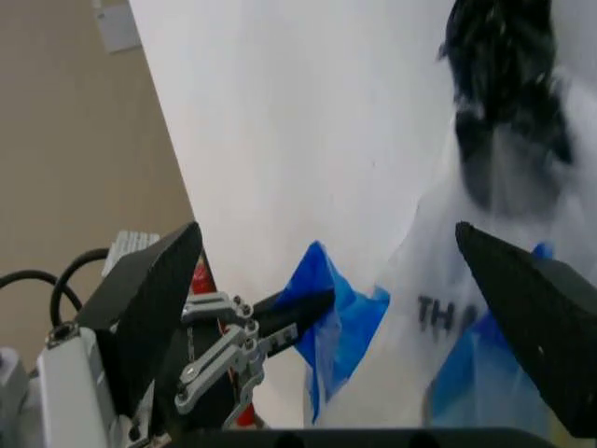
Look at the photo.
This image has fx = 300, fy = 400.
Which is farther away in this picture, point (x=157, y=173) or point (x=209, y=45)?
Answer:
point (x=157, y=173)
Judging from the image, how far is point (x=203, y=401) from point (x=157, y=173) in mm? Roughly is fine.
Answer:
~2011mm
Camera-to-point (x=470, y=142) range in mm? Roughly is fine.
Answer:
~208mm
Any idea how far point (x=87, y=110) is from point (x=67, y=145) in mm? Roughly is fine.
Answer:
~186mm
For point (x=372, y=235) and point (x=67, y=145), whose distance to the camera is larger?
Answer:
point (x=67, y=145)
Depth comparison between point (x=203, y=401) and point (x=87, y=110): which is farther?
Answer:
point (x=87, y=110)
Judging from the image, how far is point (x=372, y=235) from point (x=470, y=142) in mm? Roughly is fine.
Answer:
~151mm
